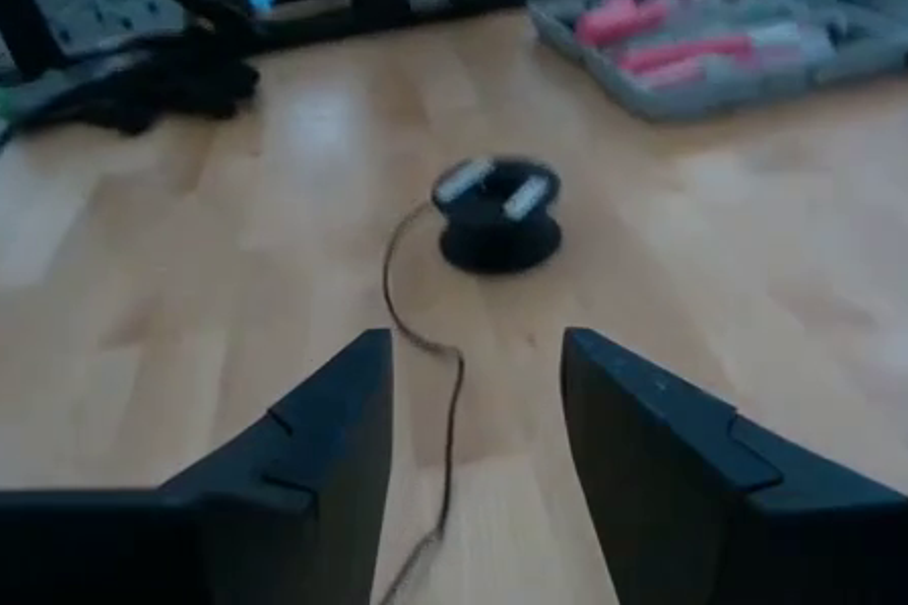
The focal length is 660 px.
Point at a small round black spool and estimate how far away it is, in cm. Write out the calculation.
Position in the image: (494, 246)
Endpoints: (446, 217), (547, 213)
Span in the image = √((547 − 446)² + (217 − 213)²) = 101 px
Actual span ≈ 5.0 cm
Depth = focal length × actual span ÷ span in the image = 660 × 5.0 ÷ 101 = 32.7 cm
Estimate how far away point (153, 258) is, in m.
0.39
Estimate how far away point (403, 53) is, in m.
0.62
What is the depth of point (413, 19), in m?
0.69
